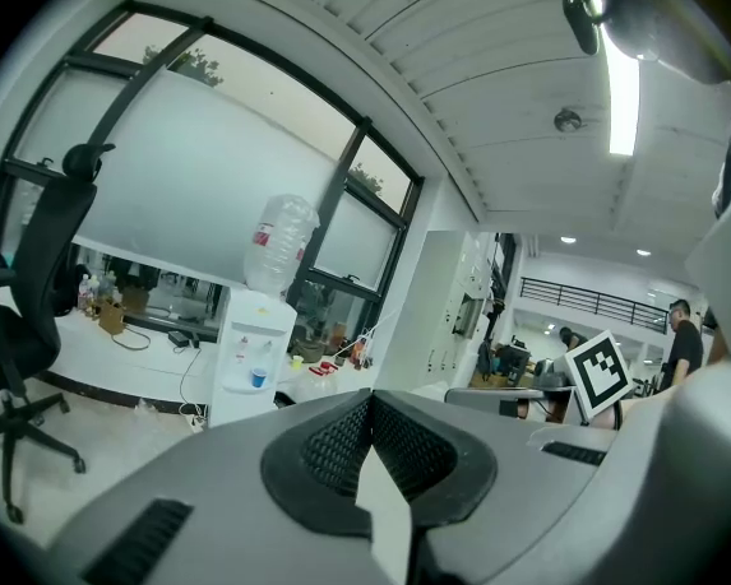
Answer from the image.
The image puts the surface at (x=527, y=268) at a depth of 6.1 metres.
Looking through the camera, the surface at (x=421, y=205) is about 2.1 metres away.
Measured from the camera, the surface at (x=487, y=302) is 2.7 metres away.
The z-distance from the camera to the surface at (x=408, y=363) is 1.6 metres.
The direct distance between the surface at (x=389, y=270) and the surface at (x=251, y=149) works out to 1.6 metres.
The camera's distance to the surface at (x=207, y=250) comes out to 1.1 metres.
